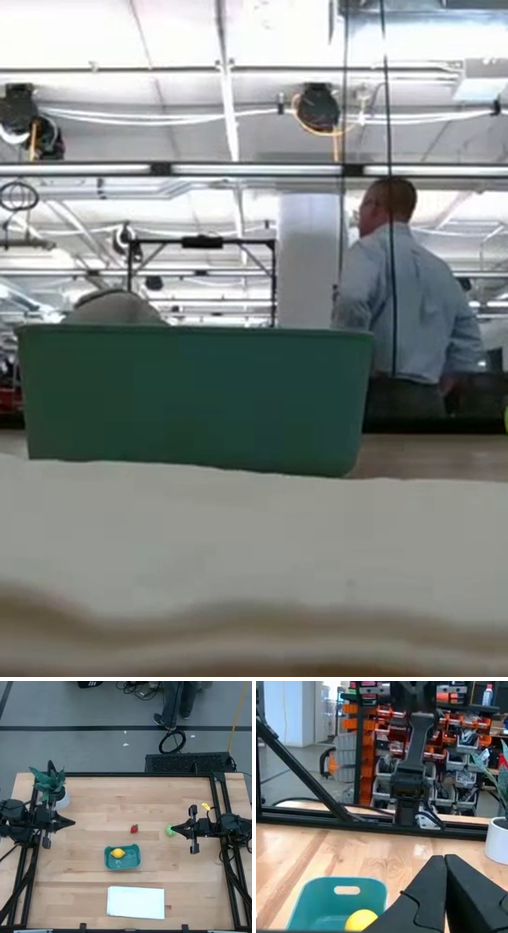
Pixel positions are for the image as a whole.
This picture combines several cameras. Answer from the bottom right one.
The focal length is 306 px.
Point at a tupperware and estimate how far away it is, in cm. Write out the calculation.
Position in the image: (337, 903)
Endpoints: (295, 903), (386, 903)
Apparent span = 386 - 295 = 91 px
Real span: about 10.8 cm
Depth = focal length * real span / apparent span = 306 * 10.8 / 91 = 36.3 cm
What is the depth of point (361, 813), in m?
0.816
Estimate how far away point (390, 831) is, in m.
0.712
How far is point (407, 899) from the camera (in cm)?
7.0
